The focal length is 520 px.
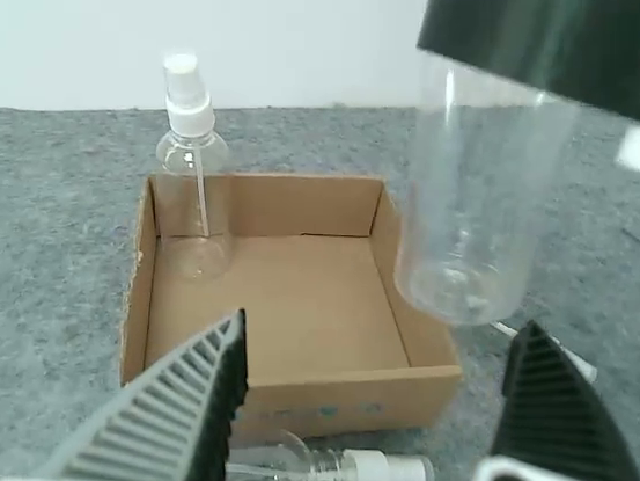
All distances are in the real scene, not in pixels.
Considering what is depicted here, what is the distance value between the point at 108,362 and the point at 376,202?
198 millimetres

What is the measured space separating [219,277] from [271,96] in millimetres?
237

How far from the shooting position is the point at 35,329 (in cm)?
29.3

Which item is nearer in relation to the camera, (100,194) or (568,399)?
(568,399)

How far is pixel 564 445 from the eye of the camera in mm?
83

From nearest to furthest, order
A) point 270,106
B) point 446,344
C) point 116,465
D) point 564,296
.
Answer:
point 116,465, point 446,344, point 564,296, point 270,106

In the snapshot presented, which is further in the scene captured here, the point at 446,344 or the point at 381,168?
the point at 381,168

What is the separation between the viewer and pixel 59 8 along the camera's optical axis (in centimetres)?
40.4

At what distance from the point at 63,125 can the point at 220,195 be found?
21.8cm

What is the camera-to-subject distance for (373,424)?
268mm

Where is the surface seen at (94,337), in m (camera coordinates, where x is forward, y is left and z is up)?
(0.295, 0.129, -0.055)

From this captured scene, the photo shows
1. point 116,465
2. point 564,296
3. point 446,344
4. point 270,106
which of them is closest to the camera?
point 116,465

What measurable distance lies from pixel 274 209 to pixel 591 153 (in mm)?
361

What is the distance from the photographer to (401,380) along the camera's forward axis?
24.0 cm

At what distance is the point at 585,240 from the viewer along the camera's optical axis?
429 millimetres

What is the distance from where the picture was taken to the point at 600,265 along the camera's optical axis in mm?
409

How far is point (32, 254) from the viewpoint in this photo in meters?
0.333

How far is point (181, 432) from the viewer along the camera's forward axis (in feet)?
0.283

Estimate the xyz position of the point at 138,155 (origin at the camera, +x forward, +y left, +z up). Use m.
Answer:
(0.425, 0.150, 0.069)

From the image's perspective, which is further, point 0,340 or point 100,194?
point 100,194

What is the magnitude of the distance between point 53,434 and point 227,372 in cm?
19.6

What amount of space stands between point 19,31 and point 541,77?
433 millimetres

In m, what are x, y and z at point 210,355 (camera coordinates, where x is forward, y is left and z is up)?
(0.107, 0.023, -0.024)
